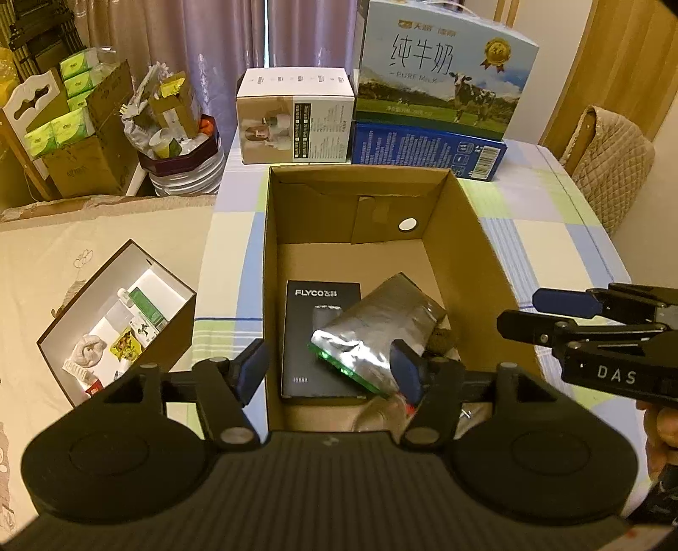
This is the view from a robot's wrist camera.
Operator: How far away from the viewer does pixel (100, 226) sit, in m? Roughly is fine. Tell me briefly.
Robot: The depth of pixel (100, 226) is 0.76 m.
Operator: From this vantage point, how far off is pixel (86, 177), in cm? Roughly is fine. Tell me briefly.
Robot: Looking through the camera, pixel (86, 177) is about 78 cm away.
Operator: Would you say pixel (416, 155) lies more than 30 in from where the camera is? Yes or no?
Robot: No
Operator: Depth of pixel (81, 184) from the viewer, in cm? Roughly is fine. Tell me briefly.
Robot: Pixel (81, 184) appears at a camera distance of 80 cm.
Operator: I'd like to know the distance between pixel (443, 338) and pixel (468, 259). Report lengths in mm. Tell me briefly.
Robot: The distance separating pixel (443, 338) and pixel (468, 259) is roughly 92 mm.
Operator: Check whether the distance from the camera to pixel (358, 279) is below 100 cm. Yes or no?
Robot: Yes
